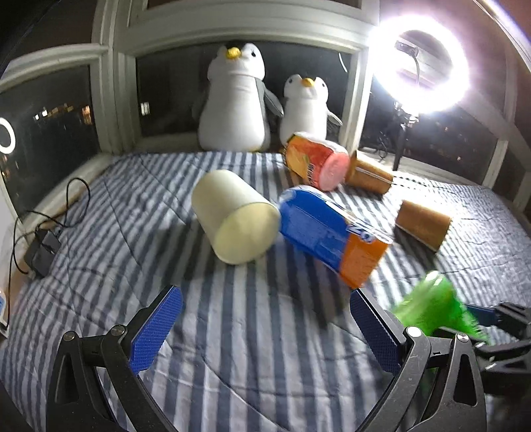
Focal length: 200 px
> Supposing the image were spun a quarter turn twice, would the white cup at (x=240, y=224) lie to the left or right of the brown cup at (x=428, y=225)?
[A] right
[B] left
A
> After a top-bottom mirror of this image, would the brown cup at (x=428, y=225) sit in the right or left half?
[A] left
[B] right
B
